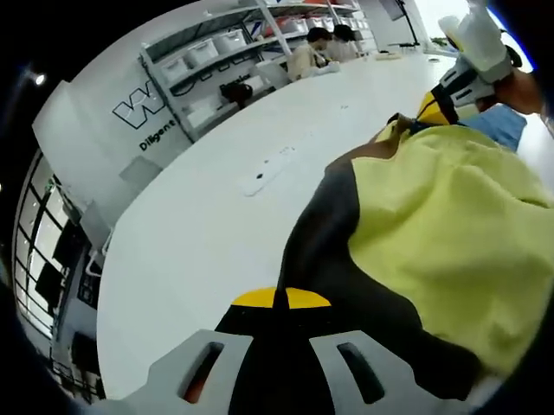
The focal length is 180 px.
Tell me the distance between the camera and the strip near (268, 169). No need to be exact.
I'd estimate 25 cm.
Is it point (351, 97) or the white table near (200, 252) that's farther from the camera?
Point (351, 97) is the farther one.
Figure out the depth difference between point (235, 173) and the closer dark sleeve near (333, 252)
No need to be exact.
Around 17 cm deeper.
Need depth of point (392, 126) from the camera. No need to be exact.
It's 16 cm away.
Identify whichever of point (359, 210) and point (138, 179) lies farther from the camera.
Point (138, 179) is farther.
distance the strip near (268, 169) and the dark sleeve near (333, 252)
No need to be exact.
Somewhere around 17 cm.
Which of the two, point (363, 104) or point (129, 174), is further from the camera?
Point (129, 174) is farther.
